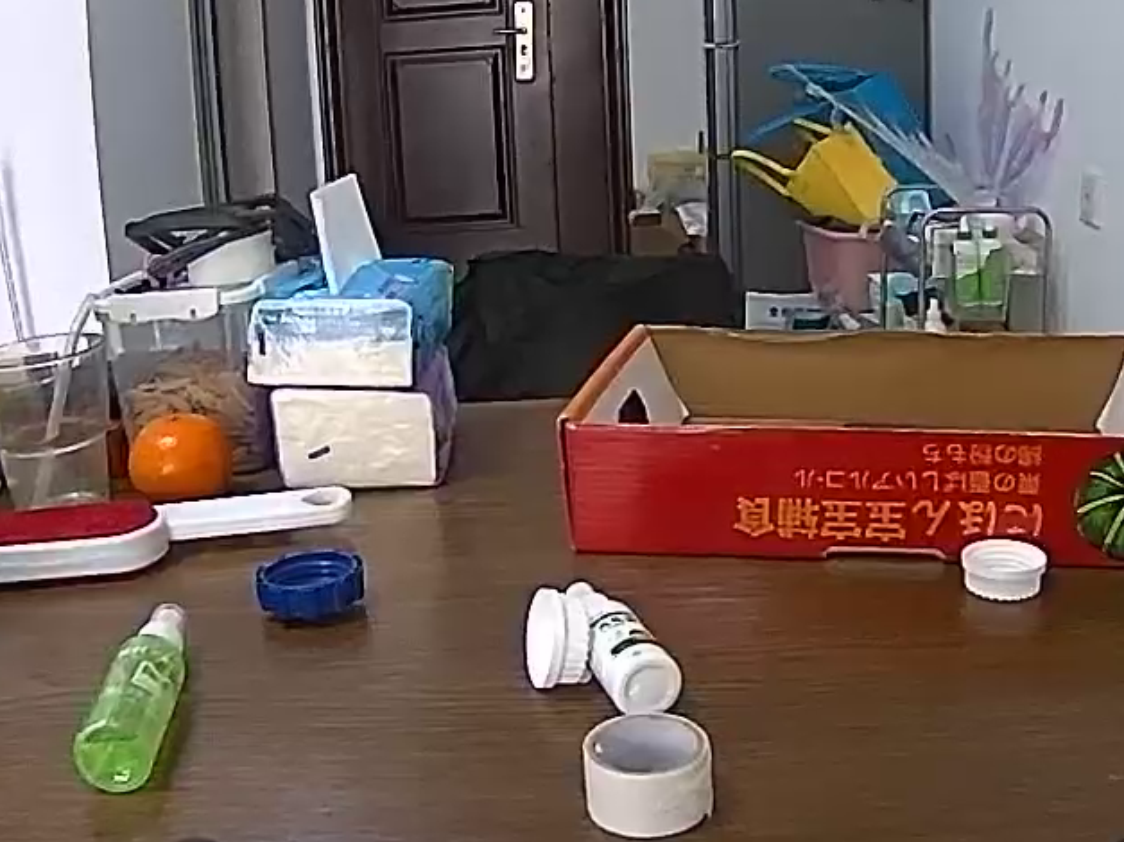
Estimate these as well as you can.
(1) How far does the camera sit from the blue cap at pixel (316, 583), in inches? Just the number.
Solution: 24.9
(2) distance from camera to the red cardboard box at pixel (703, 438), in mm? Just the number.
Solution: 667
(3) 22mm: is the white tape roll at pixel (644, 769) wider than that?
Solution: yes
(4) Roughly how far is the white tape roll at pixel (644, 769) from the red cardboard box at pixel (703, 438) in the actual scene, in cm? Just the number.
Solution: 22.5
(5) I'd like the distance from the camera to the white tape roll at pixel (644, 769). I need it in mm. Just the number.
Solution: 487
